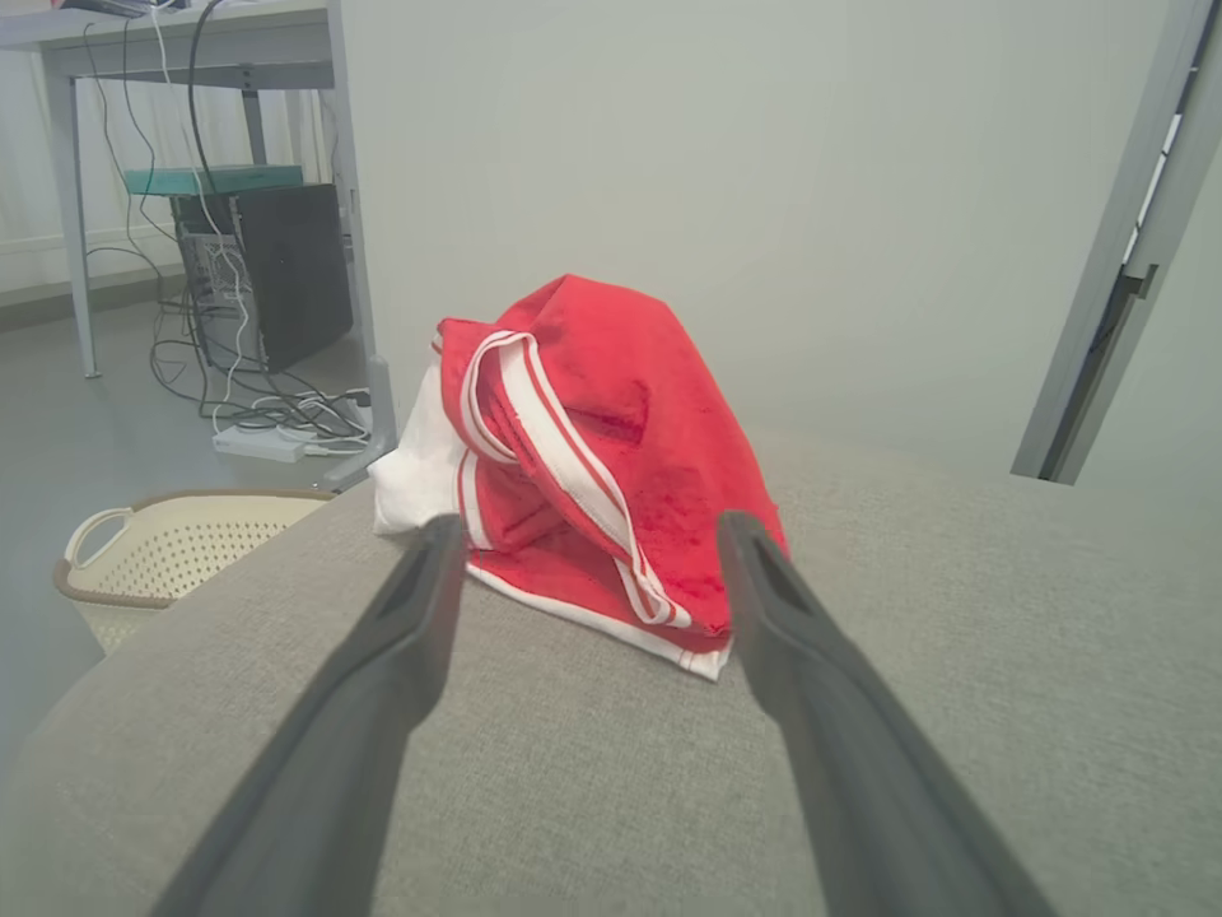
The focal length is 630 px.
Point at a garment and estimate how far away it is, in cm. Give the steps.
Location: (602, 446)
Edge pixels: (533, 608), (671, 312)
Apparent size = √((671 − 533)² + (608 − 312)²) = 327 px
Actual size ≈ 15.8 cm
Depth = focal length × actual size ÷ apparent size = 630 × 15.8 ÷ 327 = 30.4 cm
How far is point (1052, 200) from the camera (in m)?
0.602
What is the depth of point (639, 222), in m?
0.787
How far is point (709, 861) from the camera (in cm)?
19.9
